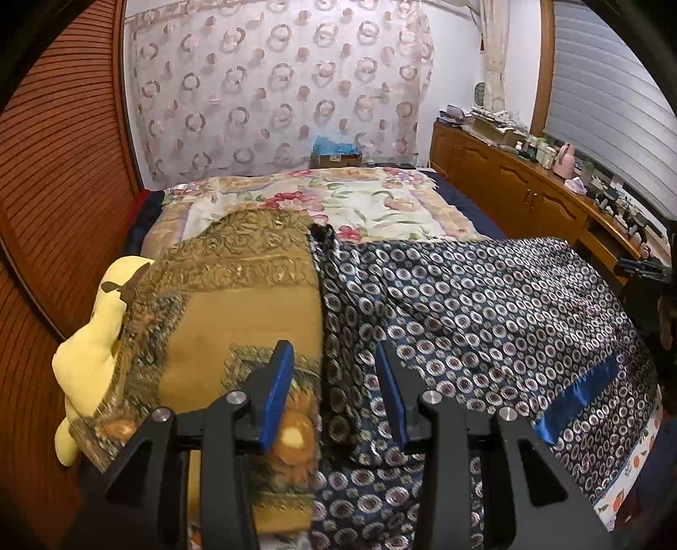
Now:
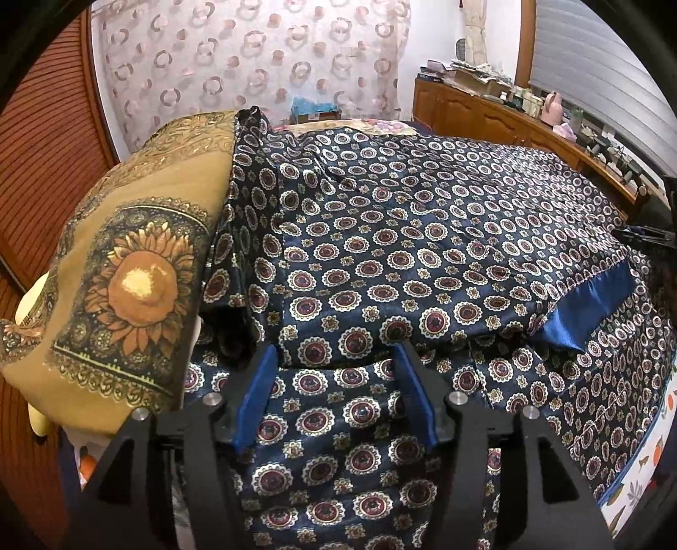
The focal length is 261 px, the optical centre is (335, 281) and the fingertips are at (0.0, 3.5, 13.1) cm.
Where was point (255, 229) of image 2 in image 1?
[350, 367]
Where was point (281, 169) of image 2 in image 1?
[360, 305]
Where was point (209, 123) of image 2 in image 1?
[276, 223]
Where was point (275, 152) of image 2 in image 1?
[350, 281]
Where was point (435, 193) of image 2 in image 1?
[470, 318]
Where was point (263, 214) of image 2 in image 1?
[351, 350]
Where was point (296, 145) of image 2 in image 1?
[360, 260]
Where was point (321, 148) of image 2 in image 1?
[382, 267]
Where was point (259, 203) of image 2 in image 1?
[348, 341]
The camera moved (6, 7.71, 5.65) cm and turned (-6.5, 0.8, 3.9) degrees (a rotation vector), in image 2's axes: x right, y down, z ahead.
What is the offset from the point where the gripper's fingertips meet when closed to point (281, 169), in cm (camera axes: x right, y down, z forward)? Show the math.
Match in image 1: (360, 305)
Lens distortion: too large to triangulate
Depth ≈ 17.8 cm
Right of the camera ≈ -4.0 cm
Down from the camera ≈ -8.3 cm
Offset = (right, down, depth) - fingertips = (-4.0, -8.3, 17.8) - (0.0, 3.5, 13.1) = (-4.0, -11.8, 4.7) cm
Would the fingertips close on that exact spot? no
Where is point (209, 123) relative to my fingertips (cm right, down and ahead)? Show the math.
Match in image 1: (276, 223)
Lens distortion: too large to triangulate
Depth ≈ 20.3 cm
Right of the camera ≈ -12.7 cm
Down from the camera ≈ -15.9 cm
Offset = (right, down, depth) - fingertips = (-12.7, -15.9, 20.3) - (0.0, 3.5, 13.1) = (-12.7, -19.4, 7.2) cm
Would the fingertips close on that exact spot? no
